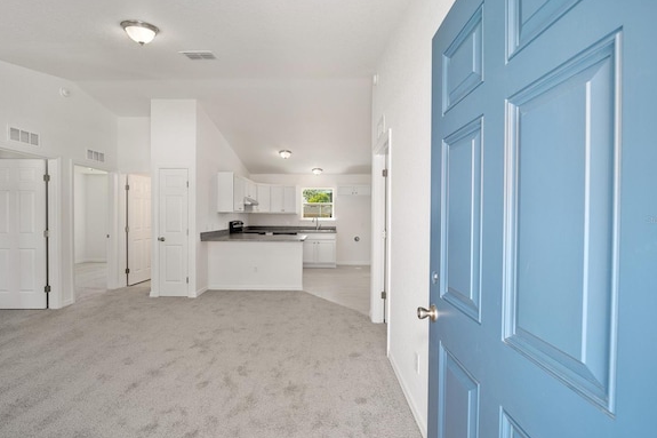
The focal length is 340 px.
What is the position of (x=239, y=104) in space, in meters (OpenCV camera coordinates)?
(-1.44, -1.84, 5.40)

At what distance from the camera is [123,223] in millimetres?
5917

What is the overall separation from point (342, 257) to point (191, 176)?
4991 millimetres

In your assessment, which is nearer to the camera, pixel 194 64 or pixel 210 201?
pixel 194 64

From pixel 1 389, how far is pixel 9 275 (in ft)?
9.32

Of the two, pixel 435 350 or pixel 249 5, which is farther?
pixel 249 5

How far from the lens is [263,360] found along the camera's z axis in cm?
296

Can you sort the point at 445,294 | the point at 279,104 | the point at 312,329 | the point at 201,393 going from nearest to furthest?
the point at 445,294
the point at 201,393
the point at 312,329
the point at 279,104

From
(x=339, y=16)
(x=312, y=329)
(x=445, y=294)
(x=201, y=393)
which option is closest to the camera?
(x=445, y=294)

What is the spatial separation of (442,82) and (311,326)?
3263mm

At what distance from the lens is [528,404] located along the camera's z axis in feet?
2.28

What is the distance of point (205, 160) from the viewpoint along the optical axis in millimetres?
5596

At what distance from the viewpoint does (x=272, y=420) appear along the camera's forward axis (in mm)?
2096

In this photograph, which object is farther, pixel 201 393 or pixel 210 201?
pixel 210 201

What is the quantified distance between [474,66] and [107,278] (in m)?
6.62

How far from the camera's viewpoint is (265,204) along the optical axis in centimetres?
869

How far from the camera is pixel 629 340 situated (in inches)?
18.6

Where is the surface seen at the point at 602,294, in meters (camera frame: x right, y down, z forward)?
(0.42, 0.11, 0.52)

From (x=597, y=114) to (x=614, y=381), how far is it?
39 cm

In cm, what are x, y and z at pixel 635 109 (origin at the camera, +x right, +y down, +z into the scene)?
(41, -15, 46)

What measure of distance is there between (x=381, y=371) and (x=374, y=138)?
8.50 ft

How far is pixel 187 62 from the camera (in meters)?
3.99

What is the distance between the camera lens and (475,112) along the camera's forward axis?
924 millimetres
